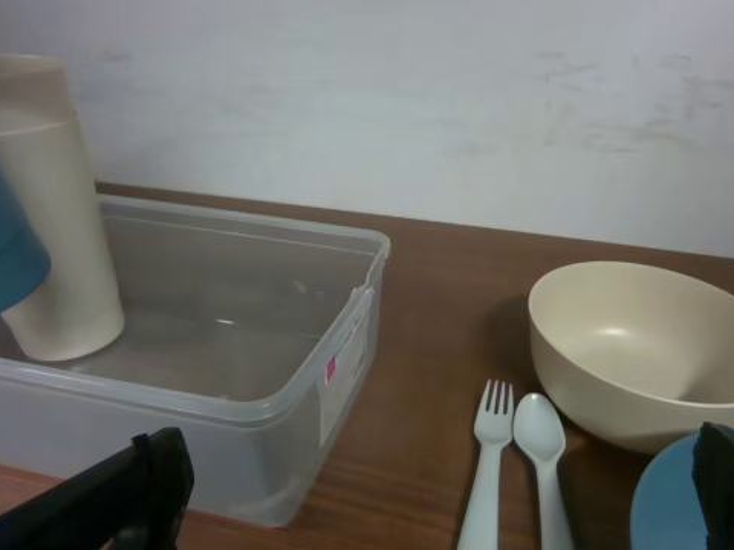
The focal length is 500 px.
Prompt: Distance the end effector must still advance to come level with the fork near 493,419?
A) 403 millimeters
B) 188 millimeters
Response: B

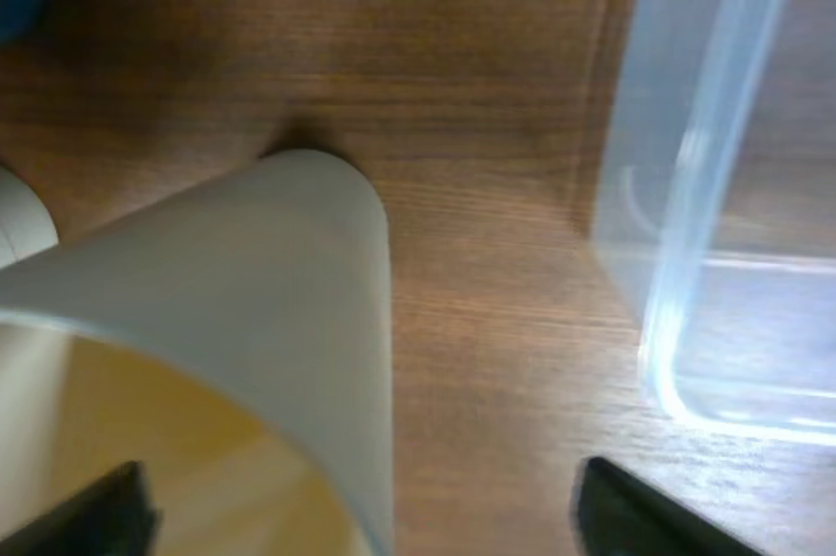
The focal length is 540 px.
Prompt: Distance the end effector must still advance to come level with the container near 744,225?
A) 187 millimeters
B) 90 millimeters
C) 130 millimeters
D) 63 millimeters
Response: C

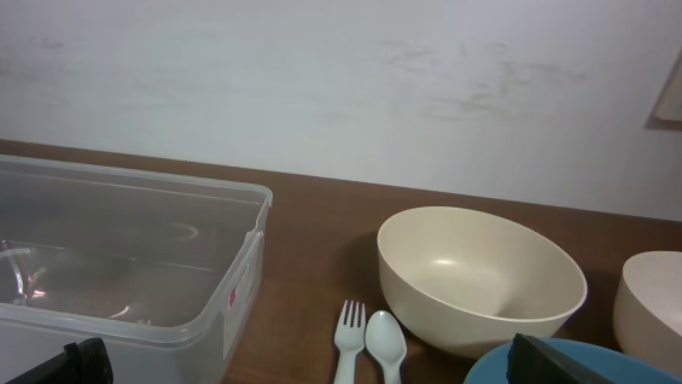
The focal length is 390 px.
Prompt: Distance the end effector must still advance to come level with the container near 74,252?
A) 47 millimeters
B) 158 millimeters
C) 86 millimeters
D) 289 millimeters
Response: D

